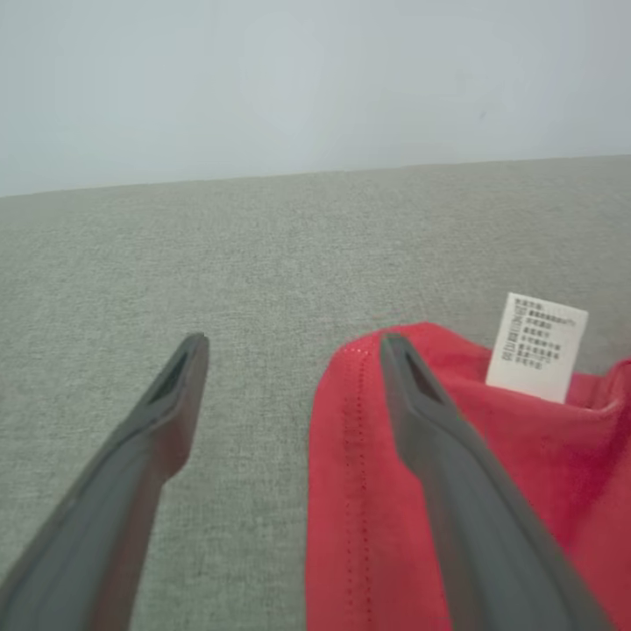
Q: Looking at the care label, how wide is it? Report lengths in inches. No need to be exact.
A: 1 in
